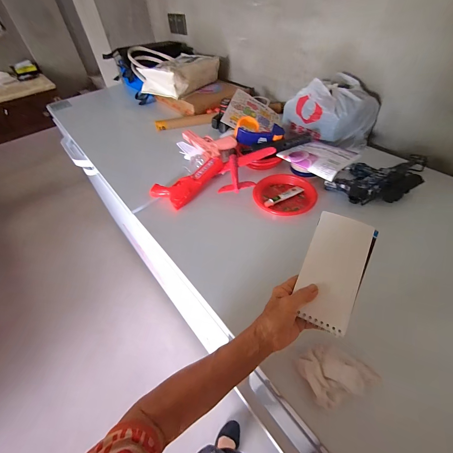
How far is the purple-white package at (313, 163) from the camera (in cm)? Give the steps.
Edge pixels: (276, 154), (360, 156)
Physical size ~ 22.9 cm
Size in the image = sqrt((360 - 276)**2 + (156 - 154)**2) = 84 px
Focal length ~ 230 px
Depth = focal length * physical size / size in the image = 230 * 22.9 / 84 = 62.7 cm
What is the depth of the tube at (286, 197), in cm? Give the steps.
Edge pixels: (264, 206), (301, 188)
Physical size ~ 11.1 cm
Size in the image = sqrt((301 - 264)**2 + (206 - 188)**2) = 41 px
Depth = focal length * physical size / size in the image = 230 * 11.1 / 41 = 62.3 cm
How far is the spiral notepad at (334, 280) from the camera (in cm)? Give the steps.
Edge pixels: (350, 218), (314, 325)
Physical size ~ 17.5 cm
Size in the image = sqrt((350 - 314)**2 + (325 - 218)**2) = 113 px
Depth = focal length * physical size / size in the image = 230 * 17.5 / 113 = 35.6 cm
